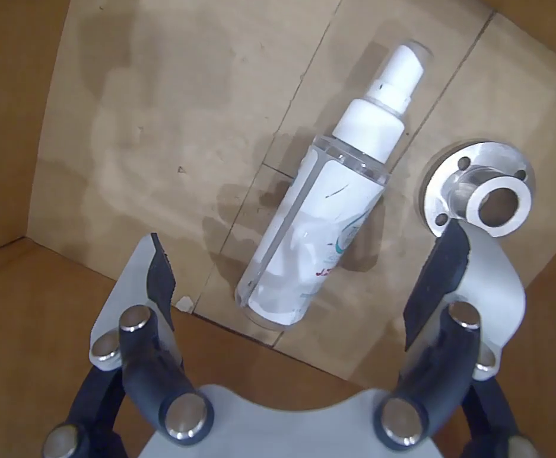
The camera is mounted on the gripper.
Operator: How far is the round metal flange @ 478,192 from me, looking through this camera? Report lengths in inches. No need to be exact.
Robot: 5 in
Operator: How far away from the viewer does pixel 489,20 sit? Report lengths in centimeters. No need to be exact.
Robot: 11 cm
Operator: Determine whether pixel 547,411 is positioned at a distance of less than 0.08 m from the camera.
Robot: no
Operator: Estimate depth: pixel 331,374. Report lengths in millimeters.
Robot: 195 mm
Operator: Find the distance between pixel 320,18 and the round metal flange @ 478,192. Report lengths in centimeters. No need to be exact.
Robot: 11 cm
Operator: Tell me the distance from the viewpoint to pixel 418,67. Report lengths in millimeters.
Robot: 107 mm
